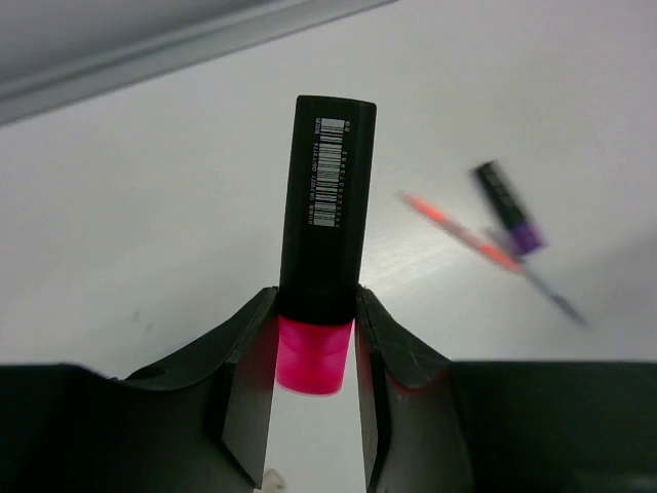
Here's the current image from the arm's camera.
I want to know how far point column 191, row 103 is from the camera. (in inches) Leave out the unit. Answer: 15.7
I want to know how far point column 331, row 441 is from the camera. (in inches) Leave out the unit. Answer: 14.8
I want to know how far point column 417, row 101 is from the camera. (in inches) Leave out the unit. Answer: 16.9
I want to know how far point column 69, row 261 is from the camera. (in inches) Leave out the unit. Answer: 14.5
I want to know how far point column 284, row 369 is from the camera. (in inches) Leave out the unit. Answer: 5.4
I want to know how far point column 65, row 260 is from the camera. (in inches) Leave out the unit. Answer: 14.5
